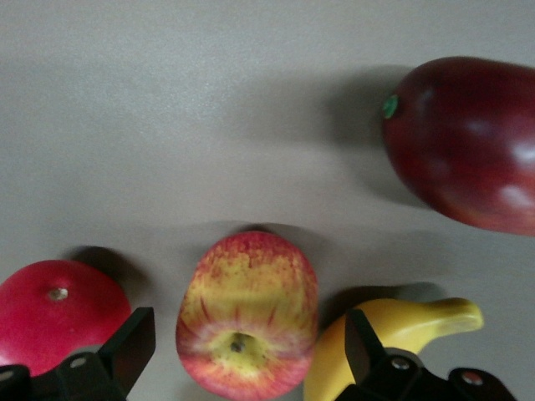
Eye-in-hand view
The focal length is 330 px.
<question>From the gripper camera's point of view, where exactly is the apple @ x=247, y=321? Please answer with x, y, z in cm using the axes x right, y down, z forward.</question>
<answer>(-0.9, 4.7, 13.1)</answer>
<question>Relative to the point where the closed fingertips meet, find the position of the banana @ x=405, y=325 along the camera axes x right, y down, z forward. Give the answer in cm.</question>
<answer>(8.1, 0.1, 0.3)</answer>
